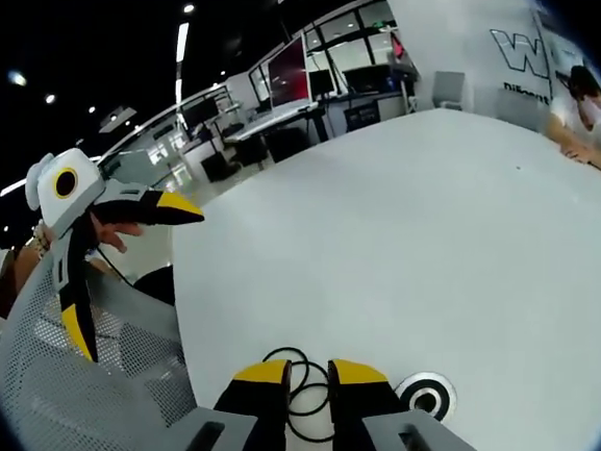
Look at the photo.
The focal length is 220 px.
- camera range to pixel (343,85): 335.7 cm
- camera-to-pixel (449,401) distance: 7.1 cm
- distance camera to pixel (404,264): 18.7 cm
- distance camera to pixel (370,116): 194.0 cm
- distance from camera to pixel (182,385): 15.5 cm
